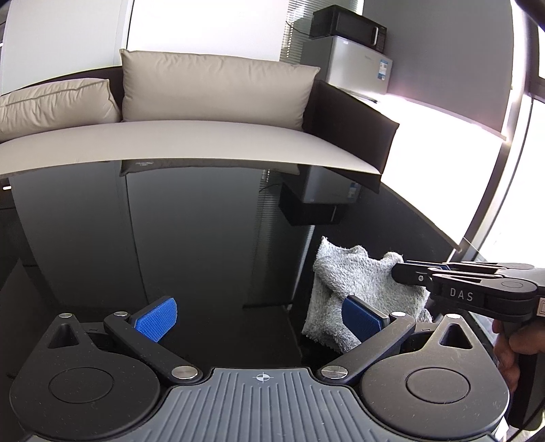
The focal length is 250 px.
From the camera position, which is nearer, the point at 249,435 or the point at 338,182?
the point at 249,435

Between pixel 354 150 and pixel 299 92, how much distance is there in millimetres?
447

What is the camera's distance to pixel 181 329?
18.1 cm

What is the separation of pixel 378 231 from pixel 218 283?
26.2cm

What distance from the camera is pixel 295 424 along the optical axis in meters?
0.044

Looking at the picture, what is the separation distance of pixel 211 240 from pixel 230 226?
3.7 centimetres

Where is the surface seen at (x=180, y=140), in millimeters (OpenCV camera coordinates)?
(-254, -308, 726)

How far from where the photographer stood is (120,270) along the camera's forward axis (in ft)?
0.716

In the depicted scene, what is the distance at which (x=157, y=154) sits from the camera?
0.594 m

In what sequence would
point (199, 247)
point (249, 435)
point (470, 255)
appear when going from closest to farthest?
point (249, 435) < point (199, 247) < point (470, 255)

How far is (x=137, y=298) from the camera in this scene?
19.7 cm

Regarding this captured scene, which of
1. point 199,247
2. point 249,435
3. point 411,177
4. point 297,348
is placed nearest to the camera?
point 249,435

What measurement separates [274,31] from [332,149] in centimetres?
103.2

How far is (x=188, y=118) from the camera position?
1.058 metres

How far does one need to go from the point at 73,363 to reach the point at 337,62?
1663 mm

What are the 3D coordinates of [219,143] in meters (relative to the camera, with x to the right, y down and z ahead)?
(-0.131, -0.296, 0.745)

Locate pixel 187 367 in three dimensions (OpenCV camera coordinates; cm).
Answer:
(-2.1, 3.7, 6.4)

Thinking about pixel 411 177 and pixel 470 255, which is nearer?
pixel 470 255

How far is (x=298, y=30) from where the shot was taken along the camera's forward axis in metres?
1.394

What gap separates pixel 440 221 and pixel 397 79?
1358 mm

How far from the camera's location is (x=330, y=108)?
3.611 feet

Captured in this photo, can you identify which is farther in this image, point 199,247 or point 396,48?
point 396,48

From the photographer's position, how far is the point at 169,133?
79.9 centimetres
